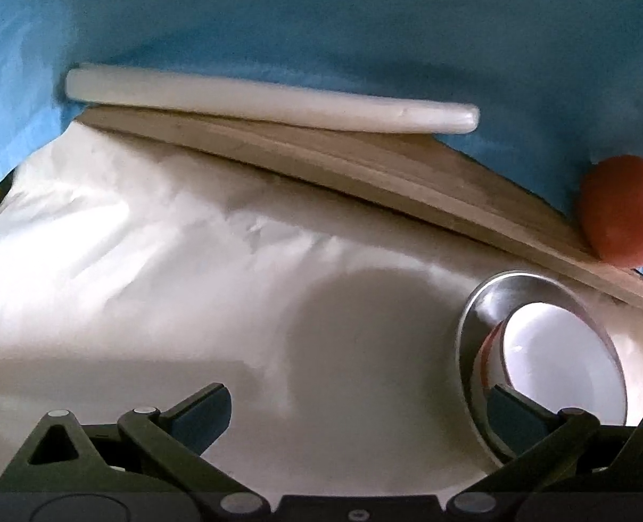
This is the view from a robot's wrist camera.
depth from camera for the steel bowl
Answer: Around 0.188 m.
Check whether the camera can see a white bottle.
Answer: No.
Find a white stick and give the pixel.
Answer: [270, 105]
